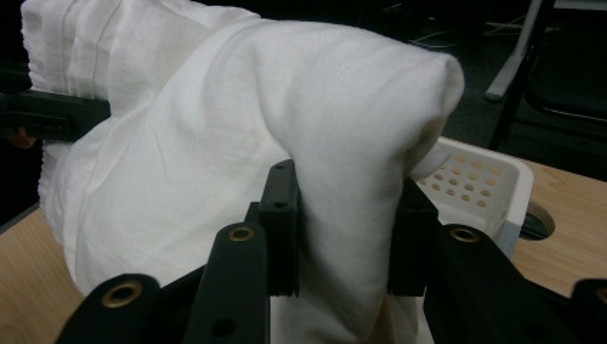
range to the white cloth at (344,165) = 7 cm
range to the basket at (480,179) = 29 cm
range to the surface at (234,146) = 10 cm
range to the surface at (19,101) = 15 cm
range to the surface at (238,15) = 15 cm
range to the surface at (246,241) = 6 cm
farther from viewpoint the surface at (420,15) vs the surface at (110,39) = The surface at (420,15)
